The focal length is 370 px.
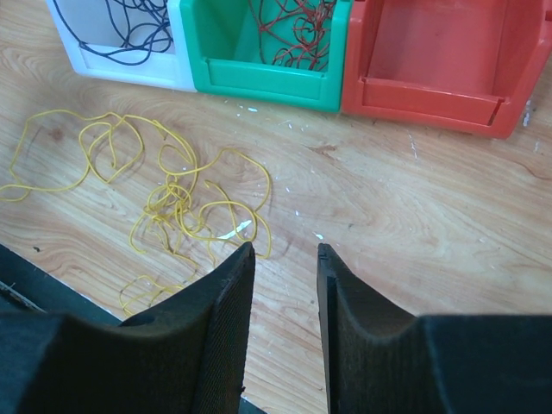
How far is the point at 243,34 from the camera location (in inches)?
13.20

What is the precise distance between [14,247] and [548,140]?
46.7 cm

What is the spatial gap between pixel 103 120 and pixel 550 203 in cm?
38.7

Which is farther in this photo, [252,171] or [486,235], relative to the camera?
[252,171]

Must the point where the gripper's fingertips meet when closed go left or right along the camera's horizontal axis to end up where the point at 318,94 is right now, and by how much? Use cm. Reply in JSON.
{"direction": "right", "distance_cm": 2.7}

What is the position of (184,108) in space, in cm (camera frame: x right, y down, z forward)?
(-8.3, -9.0, 34.2)

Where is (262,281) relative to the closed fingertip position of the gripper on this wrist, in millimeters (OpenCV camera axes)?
(-15, 41, 148)

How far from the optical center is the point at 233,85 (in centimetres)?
29.6

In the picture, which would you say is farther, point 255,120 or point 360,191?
point 255,120

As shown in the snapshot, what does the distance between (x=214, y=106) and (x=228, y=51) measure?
4.9 centimetres

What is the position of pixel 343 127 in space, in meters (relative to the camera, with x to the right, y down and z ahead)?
(0.056, -0.066, 0.303)

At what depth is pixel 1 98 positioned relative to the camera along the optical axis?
397mm

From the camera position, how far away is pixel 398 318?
0.241 feet

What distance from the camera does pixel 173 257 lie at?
1.050 feet

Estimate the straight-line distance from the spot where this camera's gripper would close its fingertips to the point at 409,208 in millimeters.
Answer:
164

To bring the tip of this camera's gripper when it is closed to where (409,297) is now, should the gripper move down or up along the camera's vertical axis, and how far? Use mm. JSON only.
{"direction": "down", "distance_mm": 48}

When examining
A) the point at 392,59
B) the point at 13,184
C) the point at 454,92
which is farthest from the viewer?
the point at 13,184

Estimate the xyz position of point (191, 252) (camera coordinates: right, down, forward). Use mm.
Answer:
(-70, 38, 317)

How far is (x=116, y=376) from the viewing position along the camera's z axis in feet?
0.144

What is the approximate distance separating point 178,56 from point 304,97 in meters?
0.104

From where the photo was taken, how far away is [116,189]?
0.346 m

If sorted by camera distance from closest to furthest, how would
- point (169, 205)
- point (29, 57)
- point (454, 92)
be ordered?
point (454, 92) < point (169, 205) < point (29, 57)

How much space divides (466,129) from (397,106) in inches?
1.99

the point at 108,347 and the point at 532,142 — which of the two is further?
the point at 532,142

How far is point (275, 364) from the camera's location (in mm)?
284

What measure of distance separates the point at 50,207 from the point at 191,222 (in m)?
0.145

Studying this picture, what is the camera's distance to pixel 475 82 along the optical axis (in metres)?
0.279
